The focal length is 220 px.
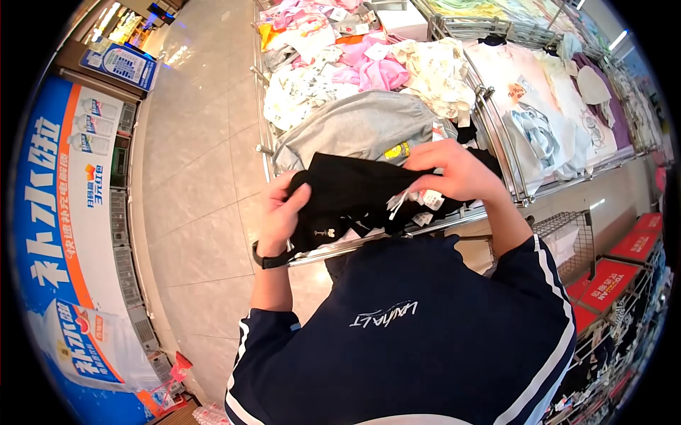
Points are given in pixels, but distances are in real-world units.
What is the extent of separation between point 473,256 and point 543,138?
1242 mm

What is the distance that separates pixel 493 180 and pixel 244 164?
5.905ft

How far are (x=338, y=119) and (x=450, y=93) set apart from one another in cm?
34.4

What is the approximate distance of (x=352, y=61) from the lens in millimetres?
595

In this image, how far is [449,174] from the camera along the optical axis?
248 millimetres

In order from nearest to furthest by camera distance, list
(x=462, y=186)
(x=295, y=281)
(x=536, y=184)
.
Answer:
(x=462, y=186) → (x=536, y=184) → (x=295, y=281)

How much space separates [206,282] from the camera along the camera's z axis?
5.655 feet

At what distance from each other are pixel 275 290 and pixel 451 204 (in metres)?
0.499

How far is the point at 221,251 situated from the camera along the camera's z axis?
1629 millimetres

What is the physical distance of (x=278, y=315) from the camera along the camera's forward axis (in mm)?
367

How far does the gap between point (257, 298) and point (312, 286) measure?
4.086 feet

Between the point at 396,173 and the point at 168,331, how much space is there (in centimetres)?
350.9

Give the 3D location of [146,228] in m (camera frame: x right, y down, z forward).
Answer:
(-3.027, 0.181, 2.197)

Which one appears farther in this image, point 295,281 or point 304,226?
point 295,281

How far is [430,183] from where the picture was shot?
0.271m

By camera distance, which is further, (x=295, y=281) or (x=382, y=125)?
(x=295, y=281)

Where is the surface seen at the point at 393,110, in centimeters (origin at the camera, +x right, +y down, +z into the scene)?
(12.7, -30.0, 55.5)

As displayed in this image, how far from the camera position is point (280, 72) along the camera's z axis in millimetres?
673

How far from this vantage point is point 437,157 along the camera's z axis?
24.8 cm

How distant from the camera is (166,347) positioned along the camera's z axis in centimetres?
189.4

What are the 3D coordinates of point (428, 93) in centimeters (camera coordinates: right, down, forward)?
(23.8, -36.9, 54.5)

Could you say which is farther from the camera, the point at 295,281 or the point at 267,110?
the point at 295,281

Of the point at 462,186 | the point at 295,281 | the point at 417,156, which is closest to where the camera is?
the point at 462,186
